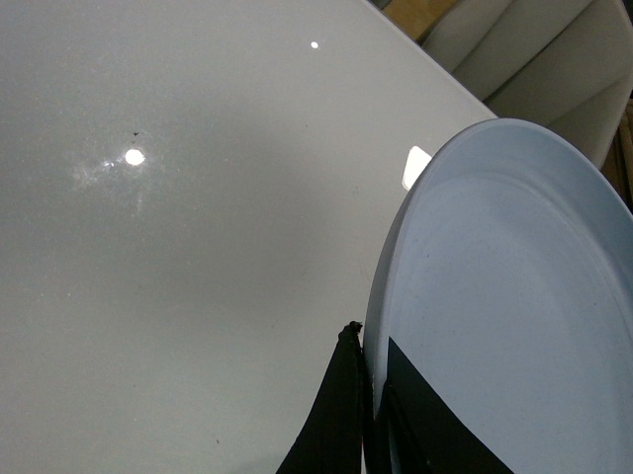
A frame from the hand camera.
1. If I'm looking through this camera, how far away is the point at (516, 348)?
approx. 6.0 in
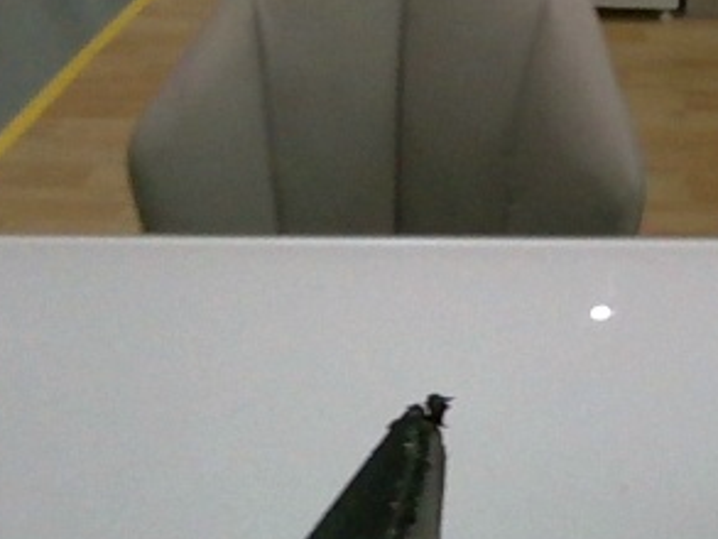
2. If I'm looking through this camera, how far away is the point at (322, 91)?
approx. 38.6 in
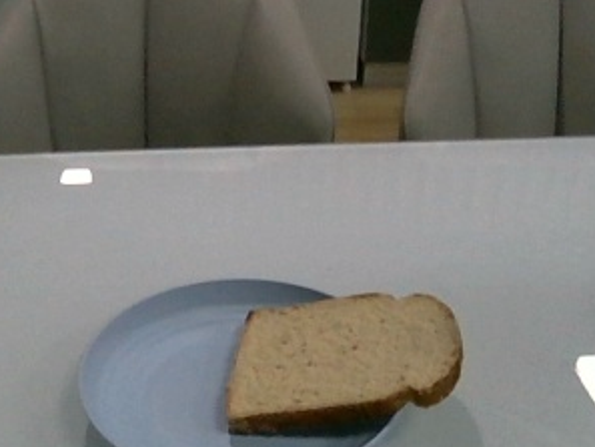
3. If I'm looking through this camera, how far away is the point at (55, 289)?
approx. 23.9 in
